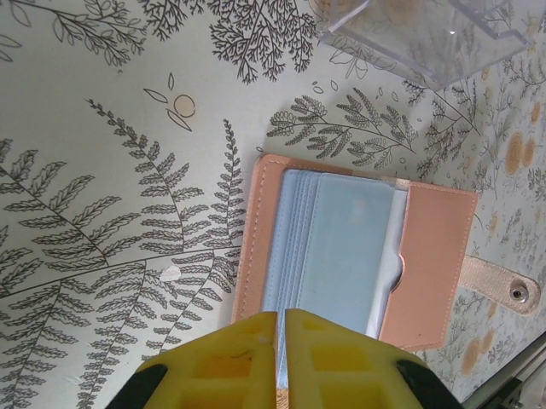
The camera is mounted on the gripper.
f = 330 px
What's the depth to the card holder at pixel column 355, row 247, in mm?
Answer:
Somewhere near 155 mm.
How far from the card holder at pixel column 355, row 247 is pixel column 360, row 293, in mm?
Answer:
About 26 mm.
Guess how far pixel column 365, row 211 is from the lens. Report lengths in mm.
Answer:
Pixel column 365, row 211 sits about 155 mm away.
